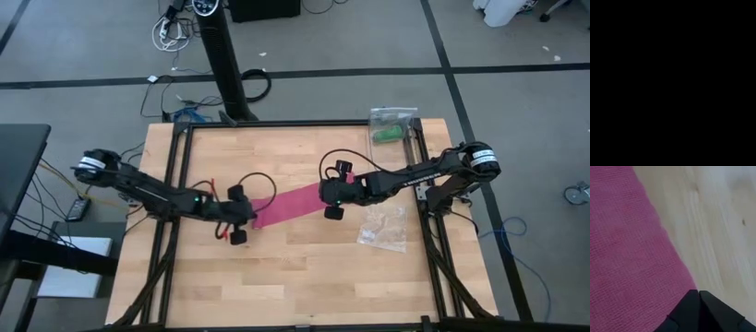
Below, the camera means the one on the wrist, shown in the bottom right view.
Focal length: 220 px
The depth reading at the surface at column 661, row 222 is 22.2 cm.
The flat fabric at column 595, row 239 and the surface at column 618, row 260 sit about 2.6 cm from each other.
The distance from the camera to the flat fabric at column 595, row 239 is 19.2 cm.
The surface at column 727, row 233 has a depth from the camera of 25.1 cm.
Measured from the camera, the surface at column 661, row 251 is 21.2 cm away.
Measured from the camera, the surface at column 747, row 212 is 27.3 cm away.
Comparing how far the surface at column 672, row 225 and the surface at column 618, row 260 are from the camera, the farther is the surface at column 672, row 225.
